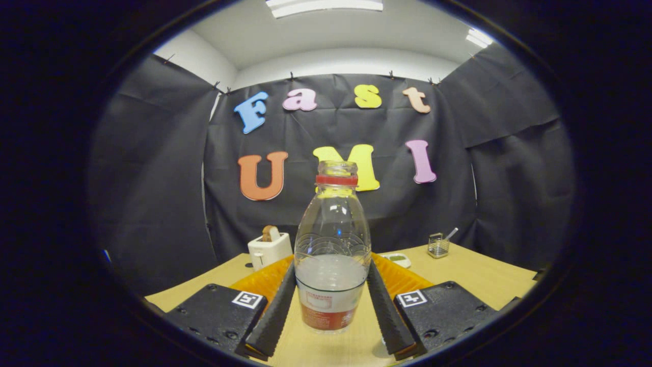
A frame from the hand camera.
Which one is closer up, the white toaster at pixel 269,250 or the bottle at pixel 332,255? The bottle.
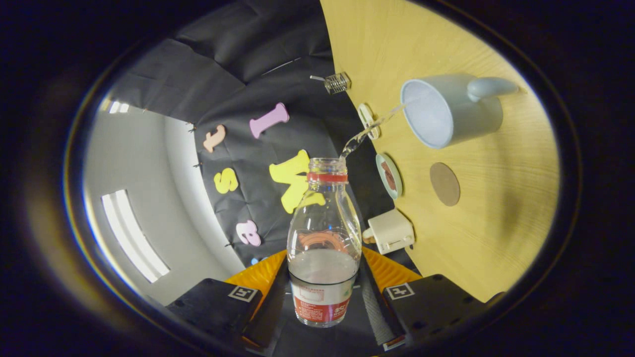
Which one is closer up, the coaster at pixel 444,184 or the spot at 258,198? The coaster at pixel 444,184.
